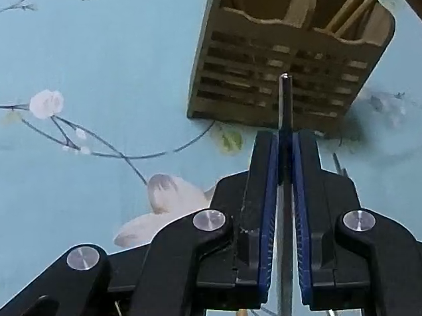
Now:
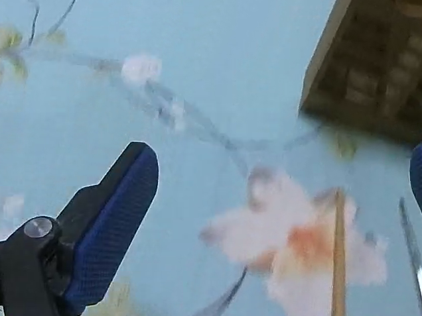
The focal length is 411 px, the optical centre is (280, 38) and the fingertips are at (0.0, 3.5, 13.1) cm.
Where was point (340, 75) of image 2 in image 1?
[214, 83]
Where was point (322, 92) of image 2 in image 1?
[202, 99]
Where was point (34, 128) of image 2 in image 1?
out of view
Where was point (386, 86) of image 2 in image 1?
[258, 86]
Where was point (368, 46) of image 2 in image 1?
[233, 57]
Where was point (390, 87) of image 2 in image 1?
[262, 87]
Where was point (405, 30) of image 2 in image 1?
[262, 40]
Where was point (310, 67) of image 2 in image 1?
[192, 74]
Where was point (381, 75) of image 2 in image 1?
[252, 77]
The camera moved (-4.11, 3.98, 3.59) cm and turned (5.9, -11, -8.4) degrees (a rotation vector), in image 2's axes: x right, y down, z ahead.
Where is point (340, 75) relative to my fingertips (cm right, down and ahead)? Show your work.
Match in image 1: (214, 83)
Lens distortion: small
Corrected for the turn = (214, 83) rotated by (-5.9, 11, 8.4) degrees = (284, 121)
Shift in x = 284 - 340 = -56 px
Pixels from centre = 284 - 280 = 4 px
Depth = (focal length * move right - pixels from centre * move ahead) / shift = (411 * (-4.11) - 4 * 3.59) / (-56) = (-1689.21 - 14.36) / (-56) = -1703.57 / (-56) = 30.4 cm
Right of the camera = (x - centre x) * depth / focal length = (340 - 280) * 30.4 / 411 = 4.4 cm
Down from the camera = (y - centre y) * depth / focal length = (75 - 38) * 30.4 / 411 = 2.7 cm
Offset = (right, down, depth) - fingertips = (4.4, 2.7, 30.4) - (0.0, 3.5, 13.1) = (4.4, -0.8, 17.3) cm
Between the fingers? no
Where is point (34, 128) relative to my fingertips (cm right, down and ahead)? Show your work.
Match in image 1: out of view, so can't triangulate
Estimated depth ≈ 21.2 cm
Right of the camera ≈ -14.8 cm
Down from the camera ≈ 5.5 cm
Offset = (right, down, depth) - fingertips = (-14.8, 5.5, 21.2) - (0.0, 3.5, 13.1) = (-14.8, 2.0, 8.1) cm
Between the fingers? no
